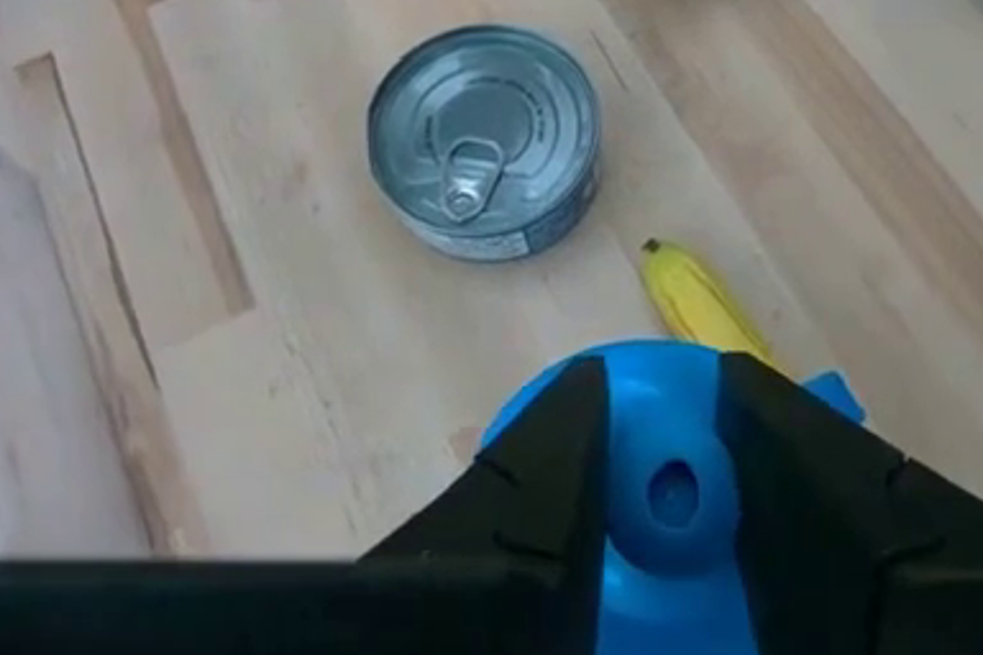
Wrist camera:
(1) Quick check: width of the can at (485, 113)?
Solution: 3.3 in
